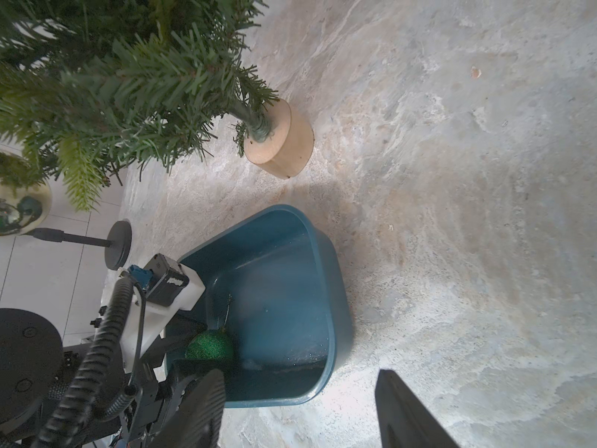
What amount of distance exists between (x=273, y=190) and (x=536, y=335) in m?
0.293

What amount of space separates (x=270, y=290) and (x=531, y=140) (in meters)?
0.283

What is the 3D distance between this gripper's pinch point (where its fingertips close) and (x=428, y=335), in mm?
162

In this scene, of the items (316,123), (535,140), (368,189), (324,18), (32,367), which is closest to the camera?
(32,367)

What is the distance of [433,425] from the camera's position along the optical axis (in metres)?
0.063

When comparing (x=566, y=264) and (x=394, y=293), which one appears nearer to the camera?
(x=566, y=264)

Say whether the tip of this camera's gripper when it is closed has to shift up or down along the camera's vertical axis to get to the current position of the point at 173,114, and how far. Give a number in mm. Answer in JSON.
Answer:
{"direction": "up", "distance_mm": 115}

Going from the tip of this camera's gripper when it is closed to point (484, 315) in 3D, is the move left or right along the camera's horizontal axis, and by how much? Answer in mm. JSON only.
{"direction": "right", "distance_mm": 142}

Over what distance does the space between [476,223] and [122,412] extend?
34.3cm

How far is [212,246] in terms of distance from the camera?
0.308m

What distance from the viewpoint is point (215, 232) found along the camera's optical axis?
412 millimetres

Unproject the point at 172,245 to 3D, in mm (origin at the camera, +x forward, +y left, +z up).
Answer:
(482, 243, -40)

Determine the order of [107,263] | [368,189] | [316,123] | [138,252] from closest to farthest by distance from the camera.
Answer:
[368,189], [316,123], [138,252], [107,263]

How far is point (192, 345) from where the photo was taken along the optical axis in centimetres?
31.0

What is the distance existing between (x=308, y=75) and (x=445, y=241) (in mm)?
266

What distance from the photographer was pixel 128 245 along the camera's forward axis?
0.593 meters

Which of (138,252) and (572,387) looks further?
(138,252)

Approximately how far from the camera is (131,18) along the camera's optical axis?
152mm

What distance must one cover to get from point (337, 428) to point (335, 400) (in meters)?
0.023

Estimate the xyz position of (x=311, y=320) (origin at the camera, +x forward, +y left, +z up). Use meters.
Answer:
(0.274, -0.014, -0.100)

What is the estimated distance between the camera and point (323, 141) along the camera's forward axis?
0.314 meters

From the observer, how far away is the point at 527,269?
181 mm

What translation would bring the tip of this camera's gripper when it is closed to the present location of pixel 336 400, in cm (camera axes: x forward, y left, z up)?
(14.8, -3.7, -10.8)

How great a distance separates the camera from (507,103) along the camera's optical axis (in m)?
0.209

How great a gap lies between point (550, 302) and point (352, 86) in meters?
0.266

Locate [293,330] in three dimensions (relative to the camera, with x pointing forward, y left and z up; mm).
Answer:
(284, 6, -115)
